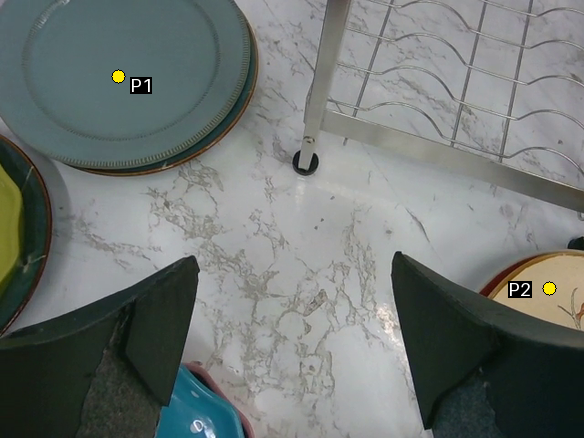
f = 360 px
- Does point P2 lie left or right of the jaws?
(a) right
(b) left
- a
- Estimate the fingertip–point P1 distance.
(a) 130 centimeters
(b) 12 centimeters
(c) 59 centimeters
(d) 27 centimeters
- d
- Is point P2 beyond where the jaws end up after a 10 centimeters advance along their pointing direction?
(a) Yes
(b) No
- b
